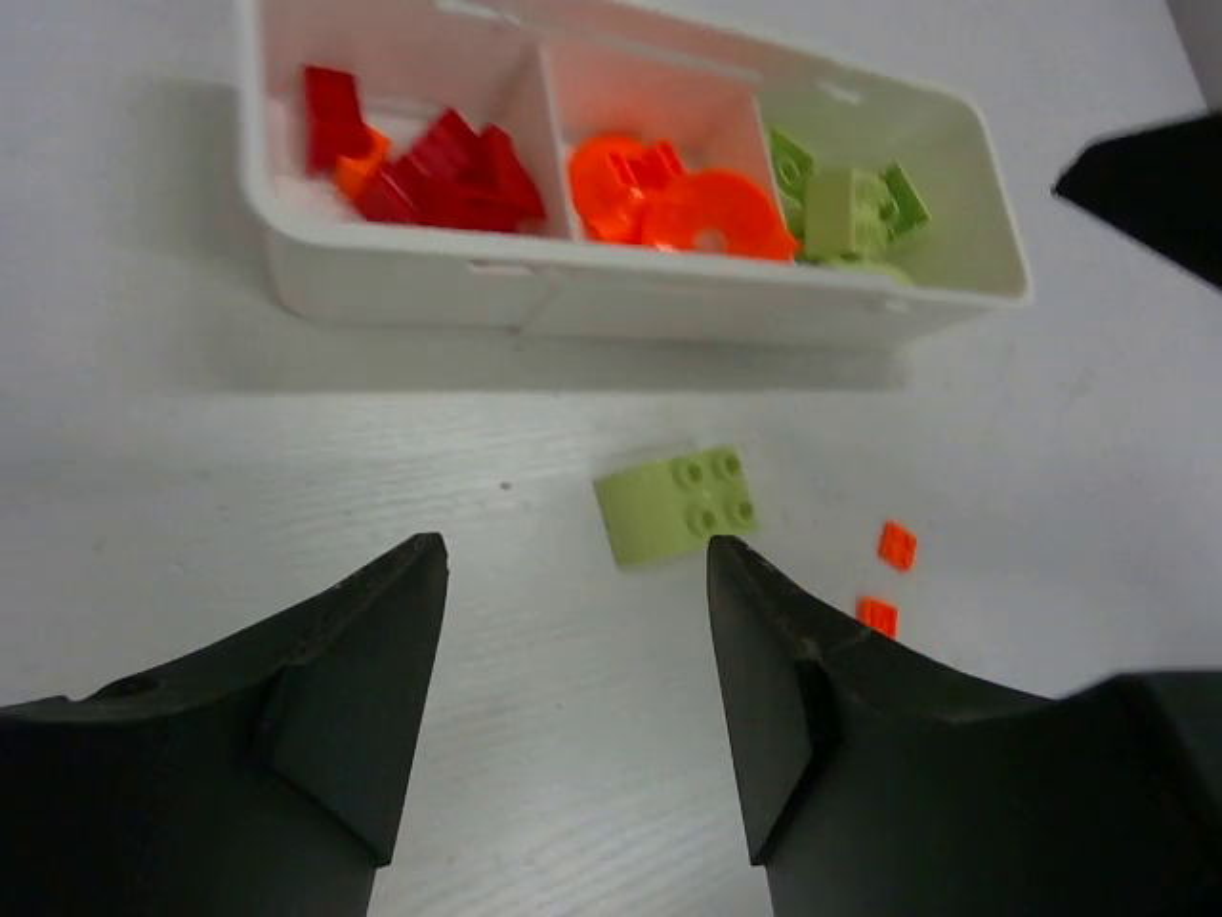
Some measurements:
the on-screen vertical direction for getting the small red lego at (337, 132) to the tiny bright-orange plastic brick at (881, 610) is down
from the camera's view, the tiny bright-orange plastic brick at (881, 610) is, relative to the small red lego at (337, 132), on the right.
